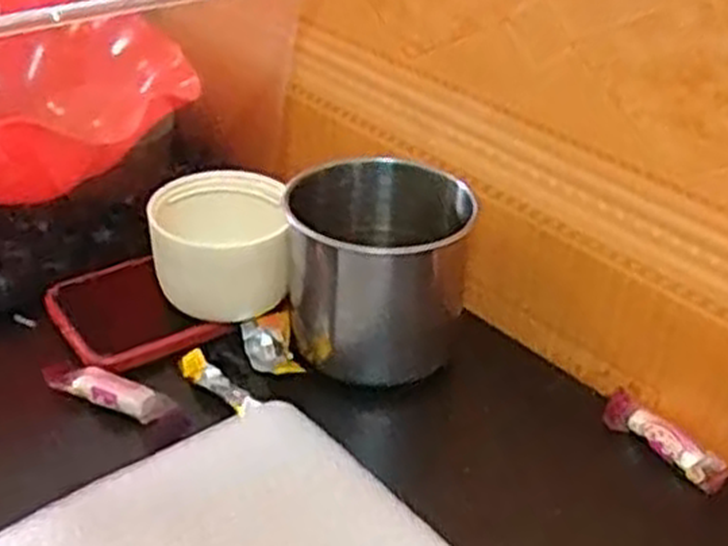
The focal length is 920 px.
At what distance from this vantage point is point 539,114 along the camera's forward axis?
404mm

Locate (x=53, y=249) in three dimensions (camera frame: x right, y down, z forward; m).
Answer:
(-0.155, -0.012, 0.466)

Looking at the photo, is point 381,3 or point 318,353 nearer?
point 318,353

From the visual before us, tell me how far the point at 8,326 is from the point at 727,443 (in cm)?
32.7

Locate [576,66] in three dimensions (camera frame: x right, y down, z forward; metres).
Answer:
(0.088, -0.086, 0.377)

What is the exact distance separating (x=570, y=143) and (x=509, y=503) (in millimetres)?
163

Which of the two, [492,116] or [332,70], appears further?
[332,70]

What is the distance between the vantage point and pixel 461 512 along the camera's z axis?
16.26 inches

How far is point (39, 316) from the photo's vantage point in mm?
446

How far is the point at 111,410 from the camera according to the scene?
391mm

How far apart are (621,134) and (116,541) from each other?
0.25m

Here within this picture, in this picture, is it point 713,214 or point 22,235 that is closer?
point 713,214

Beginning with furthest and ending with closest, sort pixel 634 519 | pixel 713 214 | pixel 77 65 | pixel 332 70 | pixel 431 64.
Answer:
pixel 77 65
pixel 332 70
pixel 431 64
pixel 634 519
pixel 713 214

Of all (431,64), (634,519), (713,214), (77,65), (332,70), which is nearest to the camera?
(713,214)

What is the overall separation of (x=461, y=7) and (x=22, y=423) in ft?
0.86

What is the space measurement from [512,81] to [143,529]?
9.54 inches

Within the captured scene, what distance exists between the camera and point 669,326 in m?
0.39

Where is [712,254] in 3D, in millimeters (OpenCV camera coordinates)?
(138, -7, 357)

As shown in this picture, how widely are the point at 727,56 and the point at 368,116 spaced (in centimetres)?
20.9

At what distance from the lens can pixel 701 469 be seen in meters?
0.37

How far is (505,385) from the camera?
41.9 cm

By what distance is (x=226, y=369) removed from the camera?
414mm

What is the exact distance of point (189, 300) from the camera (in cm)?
42.1
